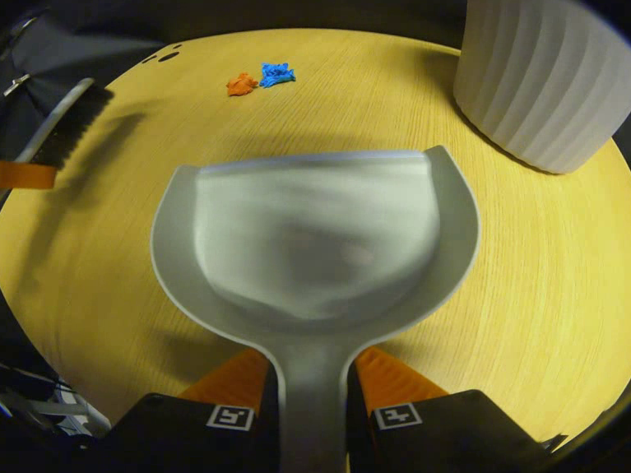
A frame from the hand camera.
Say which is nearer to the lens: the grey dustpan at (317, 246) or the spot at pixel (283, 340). the spot at pixel (283, 340)
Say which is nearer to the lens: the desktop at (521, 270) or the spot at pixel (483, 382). the spot at pixel (483, 382)
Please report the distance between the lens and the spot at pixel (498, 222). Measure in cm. about 15.7 centimeters
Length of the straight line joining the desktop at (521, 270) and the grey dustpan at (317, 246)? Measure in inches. about 5.7 inches
